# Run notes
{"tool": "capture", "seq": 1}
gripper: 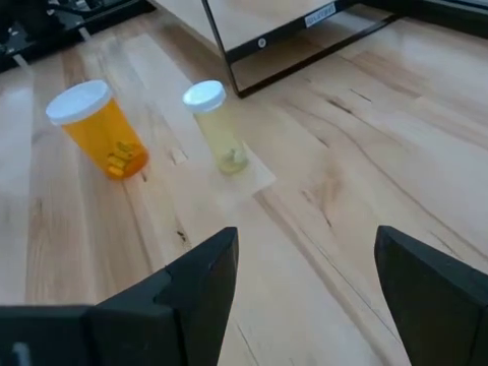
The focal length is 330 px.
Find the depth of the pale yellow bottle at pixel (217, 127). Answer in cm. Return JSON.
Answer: {"estimate_cm": 21.7}
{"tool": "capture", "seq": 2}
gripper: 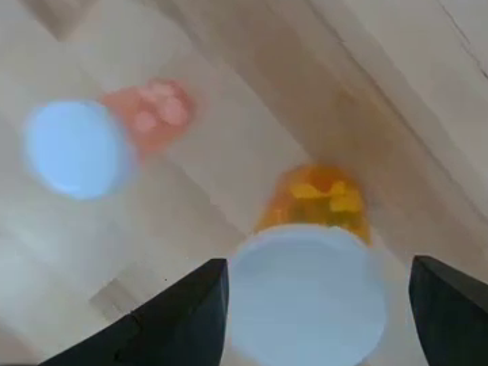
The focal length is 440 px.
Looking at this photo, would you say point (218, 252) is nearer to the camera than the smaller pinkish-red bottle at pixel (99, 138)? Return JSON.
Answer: {"estimate": false}
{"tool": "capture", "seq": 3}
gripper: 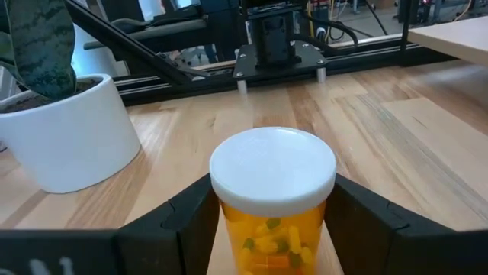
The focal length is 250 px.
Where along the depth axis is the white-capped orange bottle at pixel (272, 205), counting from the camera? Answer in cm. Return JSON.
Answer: {"estimate_cm": 7.3}
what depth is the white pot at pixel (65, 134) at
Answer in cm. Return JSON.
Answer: {"estimate_cm": 18.9}
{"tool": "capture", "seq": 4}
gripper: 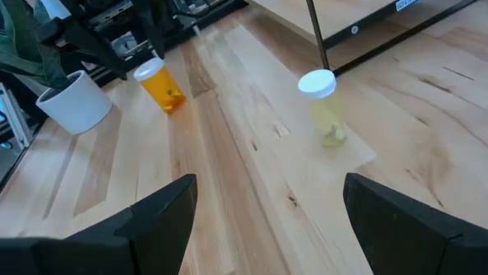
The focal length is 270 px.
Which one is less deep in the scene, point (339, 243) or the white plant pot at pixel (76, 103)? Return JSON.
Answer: {"estimate": "point (339, 243)"}
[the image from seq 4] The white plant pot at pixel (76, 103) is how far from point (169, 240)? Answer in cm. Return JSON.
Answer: {"estimate_cm": 46.0}
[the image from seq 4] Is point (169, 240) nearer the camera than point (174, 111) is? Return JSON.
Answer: {"estimate": true}
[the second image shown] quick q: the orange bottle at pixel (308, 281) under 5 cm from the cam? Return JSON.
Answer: {"estimate": false}
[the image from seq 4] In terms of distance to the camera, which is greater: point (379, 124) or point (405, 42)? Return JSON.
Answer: {"estimate": "point (405, 42)"}
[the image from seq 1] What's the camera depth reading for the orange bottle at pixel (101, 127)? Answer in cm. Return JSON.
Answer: {"estimate_cm": 24.3}
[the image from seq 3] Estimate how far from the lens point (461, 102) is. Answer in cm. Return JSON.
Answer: {"estimate_cm": 22.7}
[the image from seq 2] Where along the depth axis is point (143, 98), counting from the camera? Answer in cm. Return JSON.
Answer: {"estimate_cm": 15.3}
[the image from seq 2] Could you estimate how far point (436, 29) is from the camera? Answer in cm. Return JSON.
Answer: {"estimate_cm": 14.0}
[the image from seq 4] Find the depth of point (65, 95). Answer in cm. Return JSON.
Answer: {"estimate_cm": 43.4}
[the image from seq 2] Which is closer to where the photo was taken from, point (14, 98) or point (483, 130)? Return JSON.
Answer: {"estimate": "point (483, 130)"}
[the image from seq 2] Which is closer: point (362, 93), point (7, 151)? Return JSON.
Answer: {"estimate": "point (362, 93)"}
